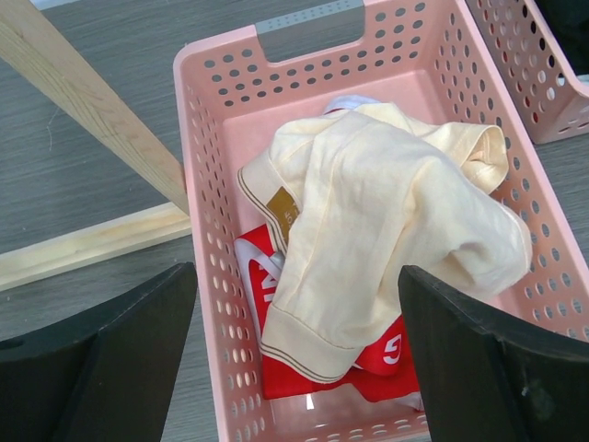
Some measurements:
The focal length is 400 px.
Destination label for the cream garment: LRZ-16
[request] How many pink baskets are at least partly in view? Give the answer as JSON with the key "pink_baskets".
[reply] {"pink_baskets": 2}
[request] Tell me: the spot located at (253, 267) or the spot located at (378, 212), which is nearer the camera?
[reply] the spot located at (378, 212)
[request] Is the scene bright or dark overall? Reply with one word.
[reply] Bright
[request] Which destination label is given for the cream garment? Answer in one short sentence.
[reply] The cream garment's destination label is LRZ-16.
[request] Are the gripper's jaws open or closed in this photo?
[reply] They are open.
